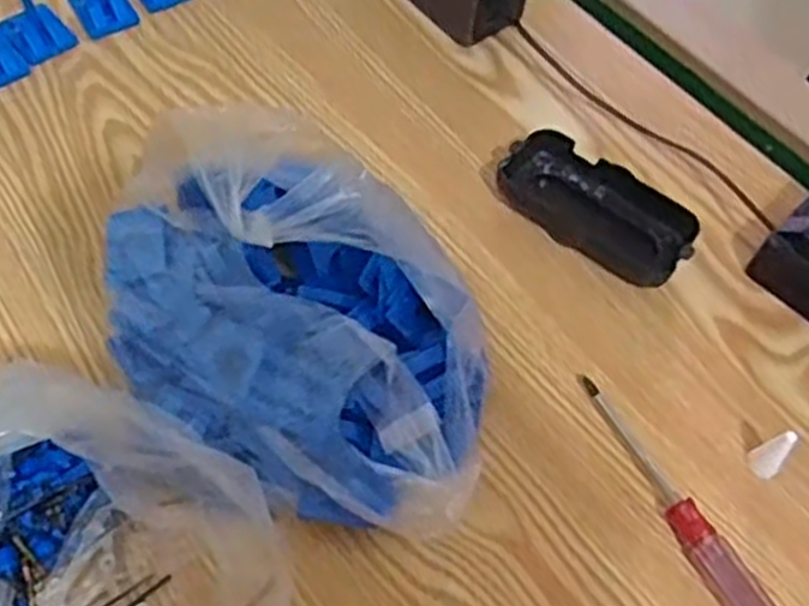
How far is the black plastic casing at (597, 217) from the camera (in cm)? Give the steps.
Edge pixels: (507, 153), (689, 259)
Actual span ≈ 11.8 cm
Apparent span = sqrt((689 - 507)^2 + (259 - 153)^2) = 211 px
Focal length ≈ 920 px
Depth = focal length * actual span / apparent span = 920 * 11.8 / 211 = 51.5 cm
